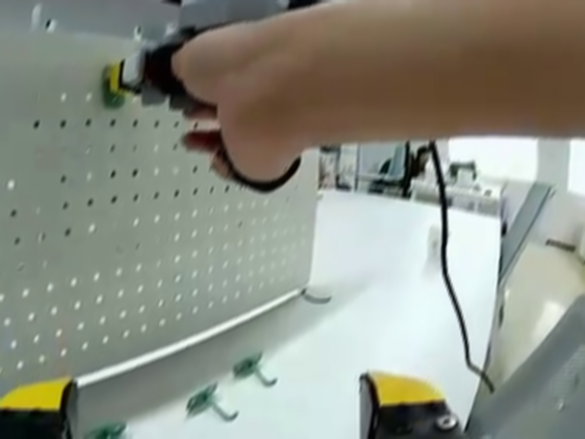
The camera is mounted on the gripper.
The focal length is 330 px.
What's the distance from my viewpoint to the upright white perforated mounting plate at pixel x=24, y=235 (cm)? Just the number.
21.9

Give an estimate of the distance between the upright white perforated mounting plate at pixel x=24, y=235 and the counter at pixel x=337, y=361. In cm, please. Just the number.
39.1

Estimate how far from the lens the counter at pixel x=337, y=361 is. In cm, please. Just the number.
40.7

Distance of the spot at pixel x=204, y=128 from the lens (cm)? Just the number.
36.3

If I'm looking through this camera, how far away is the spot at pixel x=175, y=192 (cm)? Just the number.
35.6

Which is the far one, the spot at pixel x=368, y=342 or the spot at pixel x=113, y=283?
spot at pixel x=368, y=342

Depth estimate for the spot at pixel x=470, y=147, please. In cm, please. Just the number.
477.1

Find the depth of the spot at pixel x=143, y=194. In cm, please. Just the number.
31.6

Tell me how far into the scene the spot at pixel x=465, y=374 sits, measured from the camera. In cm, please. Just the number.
37.7

